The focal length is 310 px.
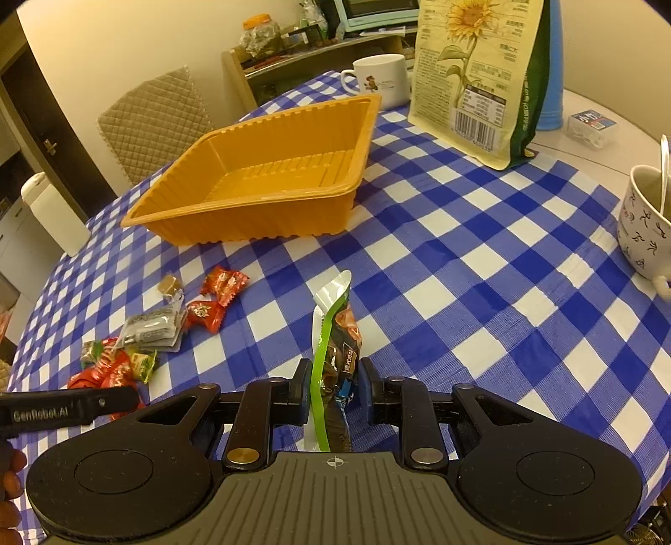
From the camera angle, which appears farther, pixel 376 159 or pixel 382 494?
pixel 376 159

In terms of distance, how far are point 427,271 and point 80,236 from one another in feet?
2.023

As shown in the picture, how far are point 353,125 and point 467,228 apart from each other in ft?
0.666

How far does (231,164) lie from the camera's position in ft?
1.385

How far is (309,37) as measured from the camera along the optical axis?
0.857m

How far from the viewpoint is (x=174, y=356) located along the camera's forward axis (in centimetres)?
24.1

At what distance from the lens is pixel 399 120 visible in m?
0.402

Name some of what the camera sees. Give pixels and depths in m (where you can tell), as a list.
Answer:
- empty orange plastic tray (235, 209): 0.254 m
- white mug (384, 77): 0.389 m
- sunflower-print bag (478, 71): 0.243 m
- blue flask (555, 64): 0.245 m
- spoon (664, 175)

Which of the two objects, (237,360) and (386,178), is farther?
(386,178)

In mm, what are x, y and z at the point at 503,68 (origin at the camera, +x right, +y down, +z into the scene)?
(162, -213, 213)

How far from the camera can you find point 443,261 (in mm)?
229

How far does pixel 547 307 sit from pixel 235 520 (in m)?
0.216

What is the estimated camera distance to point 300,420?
0.297 feet

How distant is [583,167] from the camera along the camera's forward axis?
26.0cm

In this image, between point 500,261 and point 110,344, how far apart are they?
14.30 inches

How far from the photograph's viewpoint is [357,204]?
29.5cm

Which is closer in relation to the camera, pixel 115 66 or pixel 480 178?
pixel 480 178

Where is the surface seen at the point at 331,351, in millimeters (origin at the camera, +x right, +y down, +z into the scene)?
(-1, 25, 126)
